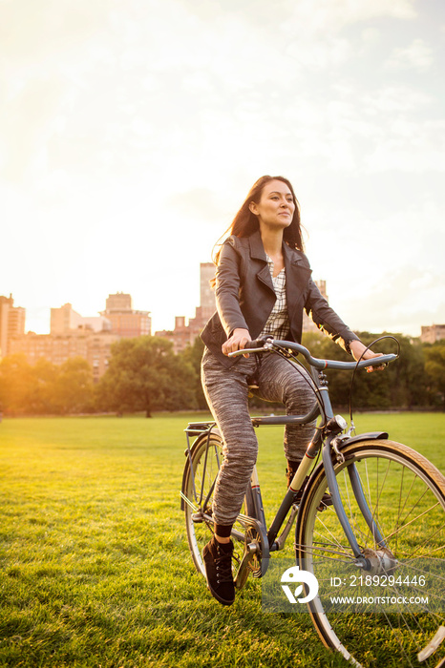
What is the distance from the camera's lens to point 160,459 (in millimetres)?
13289

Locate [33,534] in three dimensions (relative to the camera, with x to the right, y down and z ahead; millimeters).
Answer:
(-1833, 1954, 5098)

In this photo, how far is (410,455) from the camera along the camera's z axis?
2.10 meters

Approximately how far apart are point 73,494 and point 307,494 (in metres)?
6.05

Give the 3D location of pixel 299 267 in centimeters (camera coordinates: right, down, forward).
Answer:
(49, -42, 335)

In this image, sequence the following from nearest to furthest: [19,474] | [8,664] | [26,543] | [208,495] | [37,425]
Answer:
[8,664] < [208,495] < [26,543] < [19,474] < [37,425]

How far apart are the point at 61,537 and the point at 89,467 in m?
7.05

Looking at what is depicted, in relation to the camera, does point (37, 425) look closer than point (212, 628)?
No

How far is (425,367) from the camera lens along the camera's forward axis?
76250 mm

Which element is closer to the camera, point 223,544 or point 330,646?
point 330,646

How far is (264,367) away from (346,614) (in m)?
1.46

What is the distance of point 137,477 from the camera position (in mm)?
9789

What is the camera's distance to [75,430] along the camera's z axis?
30469 millimetres

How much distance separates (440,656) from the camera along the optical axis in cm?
224

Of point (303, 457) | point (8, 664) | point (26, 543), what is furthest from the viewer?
point (26, 543)

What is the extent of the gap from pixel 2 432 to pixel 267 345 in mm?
28733

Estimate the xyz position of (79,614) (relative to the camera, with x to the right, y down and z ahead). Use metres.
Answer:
(-0.82, 1.61, 3.01)

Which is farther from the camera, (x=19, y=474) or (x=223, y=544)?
(x=19, y=474)

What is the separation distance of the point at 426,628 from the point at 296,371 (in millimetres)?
1423

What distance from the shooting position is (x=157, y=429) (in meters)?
29.5

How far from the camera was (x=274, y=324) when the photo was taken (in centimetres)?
331

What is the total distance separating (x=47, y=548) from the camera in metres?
4.56

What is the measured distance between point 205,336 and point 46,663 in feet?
6.27
